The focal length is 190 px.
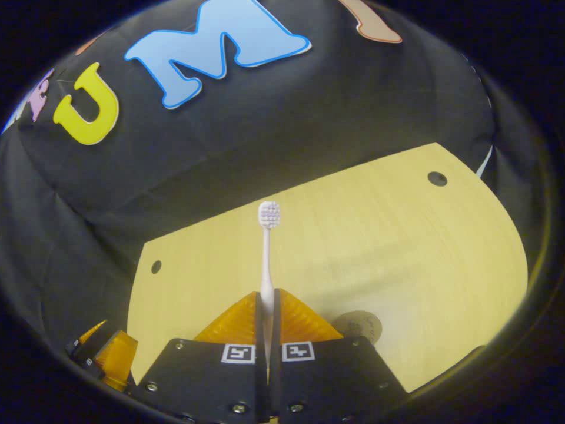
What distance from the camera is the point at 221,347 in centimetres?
6.1

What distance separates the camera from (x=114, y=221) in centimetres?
59.2

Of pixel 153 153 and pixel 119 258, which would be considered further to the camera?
pixel 119 258

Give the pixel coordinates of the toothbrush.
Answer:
(266, 259)

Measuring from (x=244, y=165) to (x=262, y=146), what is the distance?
0.075 meters

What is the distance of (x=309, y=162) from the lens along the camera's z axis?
18.34 inches

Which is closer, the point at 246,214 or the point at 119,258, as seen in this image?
the point at 246,214

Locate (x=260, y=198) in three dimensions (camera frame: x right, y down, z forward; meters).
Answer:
(-0.062, -0.046, 0.556)

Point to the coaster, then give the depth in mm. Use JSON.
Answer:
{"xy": [356, 325], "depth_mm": 229}

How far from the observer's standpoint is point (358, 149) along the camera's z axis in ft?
1.454

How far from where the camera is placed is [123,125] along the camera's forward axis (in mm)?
333

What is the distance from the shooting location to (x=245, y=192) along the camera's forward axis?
1.764 ft

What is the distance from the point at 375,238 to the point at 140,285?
2.123 ft

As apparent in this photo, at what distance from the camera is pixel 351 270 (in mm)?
303

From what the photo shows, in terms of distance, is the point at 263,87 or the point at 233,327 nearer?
the point at 233,327

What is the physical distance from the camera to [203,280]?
1.275 ft

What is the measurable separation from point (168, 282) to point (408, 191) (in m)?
0.643

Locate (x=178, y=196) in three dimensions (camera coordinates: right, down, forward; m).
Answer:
(-0.321, -0.063, 0.544)

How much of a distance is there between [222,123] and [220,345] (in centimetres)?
43.4
